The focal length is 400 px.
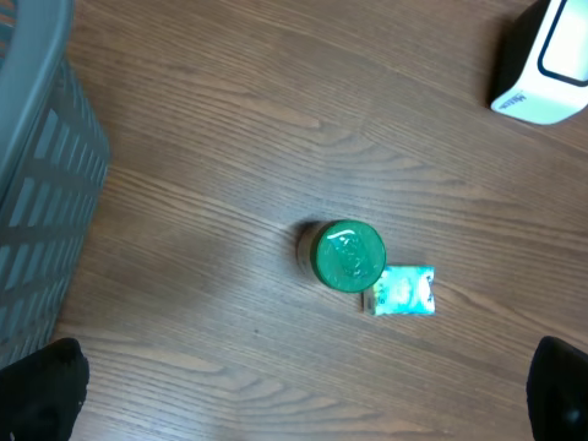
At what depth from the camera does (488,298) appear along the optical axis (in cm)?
47.3

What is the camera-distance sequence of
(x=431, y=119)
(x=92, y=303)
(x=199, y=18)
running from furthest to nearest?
1. (x=431, y=119)
2. (x=199, y=18)
3. (x=92, y=303)

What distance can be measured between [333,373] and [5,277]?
33.3 centimetres

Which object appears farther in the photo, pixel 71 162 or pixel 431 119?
pixel 431 119

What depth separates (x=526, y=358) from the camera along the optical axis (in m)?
0.480

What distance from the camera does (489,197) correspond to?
1.569ft

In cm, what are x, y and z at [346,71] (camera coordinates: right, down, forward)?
(5.8, -16.8, 45.0)

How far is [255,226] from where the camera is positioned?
424 millimetres

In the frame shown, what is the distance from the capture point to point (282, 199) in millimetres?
431

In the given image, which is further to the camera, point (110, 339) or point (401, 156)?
point (401, 156)

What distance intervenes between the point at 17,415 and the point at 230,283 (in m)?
0.349

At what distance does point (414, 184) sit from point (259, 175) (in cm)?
17.9

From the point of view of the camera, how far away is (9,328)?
0.232 meters

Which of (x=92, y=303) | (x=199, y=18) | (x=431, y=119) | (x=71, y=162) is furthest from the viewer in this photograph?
(x=431, y=119)

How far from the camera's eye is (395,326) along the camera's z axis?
450 mm

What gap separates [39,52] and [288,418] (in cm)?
40.6

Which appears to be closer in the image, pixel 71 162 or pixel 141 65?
pixel 71 162

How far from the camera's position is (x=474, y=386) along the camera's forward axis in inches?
18.34

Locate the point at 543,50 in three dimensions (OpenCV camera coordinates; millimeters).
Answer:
(260, -177, 420)

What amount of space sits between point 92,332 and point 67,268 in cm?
8.8

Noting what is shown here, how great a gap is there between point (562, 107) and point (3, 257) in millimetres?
525

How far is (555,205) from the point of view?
495 millimetres

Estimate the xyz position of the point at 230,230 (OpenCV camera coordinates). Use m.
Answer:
(-0.067, 0.011, 0.419)
